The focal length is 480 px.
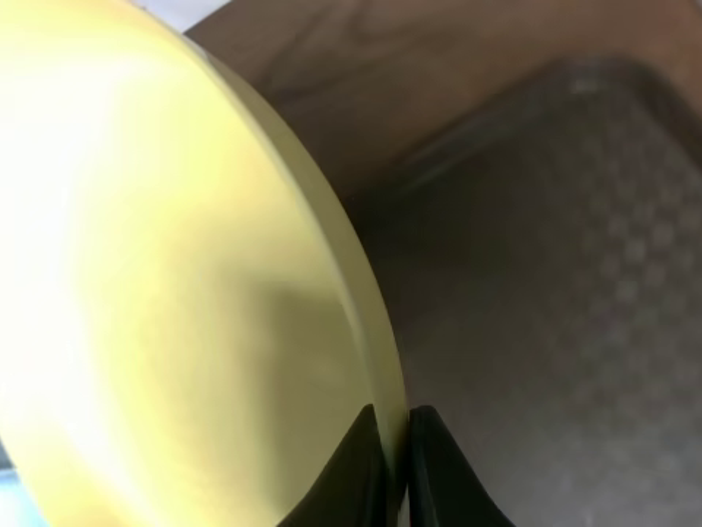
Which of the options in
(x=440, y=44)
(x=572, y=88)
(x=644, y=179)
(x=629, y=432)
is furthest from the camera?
(x=440, y=44)

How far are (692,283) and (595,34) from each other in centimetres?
17.5

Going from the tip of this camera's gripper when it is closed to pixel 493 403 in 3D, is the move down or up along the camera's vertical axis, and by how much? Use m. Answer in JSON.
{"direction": "down", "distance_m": 0.048}

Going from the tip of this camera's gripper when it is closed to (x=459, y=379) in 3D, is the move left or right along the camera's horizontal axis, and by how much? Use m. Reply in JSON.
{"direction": "right", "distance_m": 0.058}

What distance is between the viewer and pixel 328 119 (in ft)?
1.18

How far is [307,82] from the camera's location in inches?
14.75

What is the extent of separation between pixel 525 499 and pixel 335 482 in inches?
9.38

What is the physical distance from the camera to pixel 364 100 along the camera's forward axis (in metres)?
0.35

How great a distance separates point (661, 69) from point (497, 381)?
0.726 ft

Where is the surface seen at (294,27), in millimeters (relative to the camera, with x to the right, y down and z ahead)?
(-45, -193, 391)

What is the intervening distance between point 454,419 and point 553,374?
6.4 cm

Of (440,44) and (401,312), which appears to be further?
(440,44)

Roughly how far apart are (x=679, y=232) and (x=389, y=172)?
0.18 m

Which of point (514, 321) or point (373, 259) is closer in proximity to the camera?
point (514, 321)

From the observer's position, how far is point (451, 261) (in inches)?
11.81

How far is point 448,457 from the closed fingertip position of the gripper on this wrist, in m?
0.03

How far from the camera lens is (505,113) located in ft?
1.01

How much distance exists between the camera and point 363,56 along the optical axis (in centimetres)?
36.2

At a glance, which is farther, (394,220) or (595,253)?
(394,220)

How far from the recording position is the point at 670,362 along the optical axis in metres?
0.24

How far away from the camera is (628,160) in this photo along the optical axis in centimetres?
27.7

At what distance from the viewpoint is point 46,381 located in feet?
0.60

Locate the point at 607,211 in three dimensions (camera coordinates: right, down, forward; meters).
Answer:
(0.155, -0.031, 0.274)

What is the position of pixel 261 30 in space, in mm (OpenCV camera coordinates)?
(-74, -195, 403)

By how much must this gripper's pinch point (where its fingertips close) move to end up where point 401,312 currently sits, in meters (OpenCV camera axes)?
(0.025, -0.003, 0.208)

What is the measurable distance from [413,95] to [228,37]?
0.591 ft

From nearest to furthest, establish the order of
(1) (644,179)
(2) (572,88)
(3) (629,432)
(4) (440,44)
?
(3) (629,432) < (1) (644,179) < (2) (572,88) < (4) (440,44)
